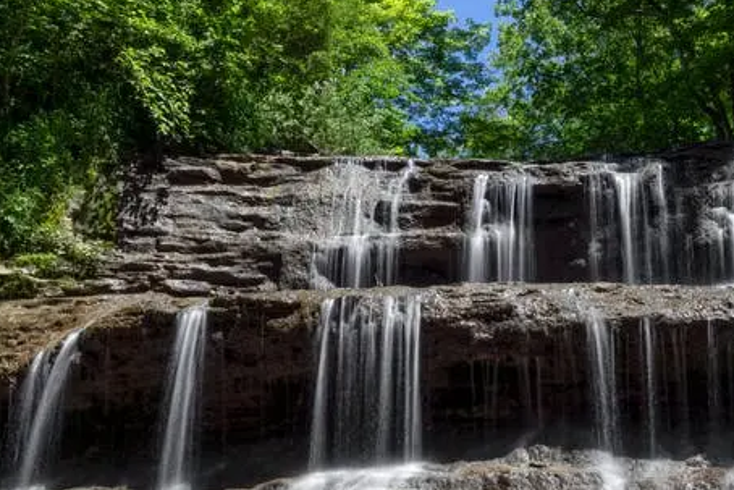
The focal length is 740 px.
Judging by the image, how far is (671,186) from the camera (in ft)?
43.3

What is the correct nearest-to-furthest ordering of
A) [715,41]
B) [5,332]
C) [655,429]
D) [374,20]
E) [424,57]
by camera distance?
[655,429] < [5,332] < [715,41] < [374,20] < [424,57]

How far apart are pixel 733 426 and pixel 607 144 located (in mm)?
13800

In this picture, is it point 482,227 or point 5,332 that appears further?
point 482,227

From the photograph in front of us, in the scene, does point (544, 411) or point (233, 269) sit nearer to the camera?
point (544, 411)

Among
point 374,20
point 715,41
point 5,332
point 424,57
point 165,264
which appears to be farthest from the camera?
point 424,57

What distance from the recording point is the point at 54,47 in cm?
1533

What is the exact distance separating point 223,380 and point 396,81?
1337cm

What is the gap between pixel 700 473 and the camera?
264 inches

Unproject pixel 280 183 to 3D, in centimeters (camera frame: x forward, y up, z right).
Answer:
(1498, 113, -152)

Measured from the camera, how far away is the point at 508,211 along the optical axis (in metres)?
13.6

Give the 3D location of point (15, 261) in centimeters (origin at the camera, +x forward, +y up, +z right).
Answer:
(1274, -32, -526)

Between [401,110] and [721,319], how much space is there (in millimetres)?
16130

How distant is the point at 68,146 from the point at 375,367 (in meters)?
8.26

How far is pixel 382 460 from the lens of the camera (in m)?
8.84

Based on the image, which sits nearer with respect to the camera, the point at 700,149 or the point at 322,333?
the point at 322,333

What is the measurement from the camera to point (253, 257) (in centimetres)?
1373

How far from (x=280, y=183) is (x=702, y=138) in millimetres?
11981

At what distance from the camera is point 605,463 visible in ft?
24.7

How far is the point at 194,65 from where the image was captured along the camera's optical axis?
16.2m

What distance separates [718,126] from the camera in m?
18.4

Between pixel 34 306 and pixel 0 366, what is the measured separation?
1566mm

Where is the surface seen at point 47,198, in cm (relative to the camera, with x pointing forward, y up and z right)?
(1370, 70, -512)
